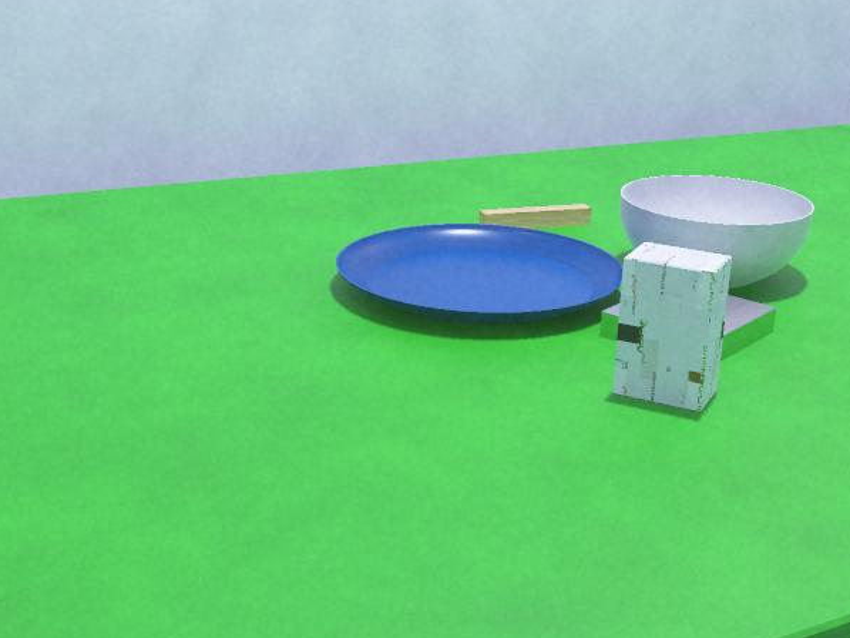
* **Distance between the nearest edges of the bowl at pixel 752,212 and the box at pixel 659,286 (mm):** 136 mm
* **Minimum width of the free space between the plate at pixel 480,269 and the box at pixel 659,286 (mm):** 66 mm
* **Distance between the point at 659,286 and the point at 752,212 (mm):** 294 mm
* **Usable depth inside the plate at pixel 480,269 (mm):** 13 mm
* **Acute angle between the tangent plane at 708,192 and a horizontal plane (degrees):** 83 degrees
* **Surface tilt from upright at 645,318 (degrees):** 0 degrees
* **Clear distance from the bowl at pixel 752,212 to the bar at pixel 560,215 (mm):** 74 mm
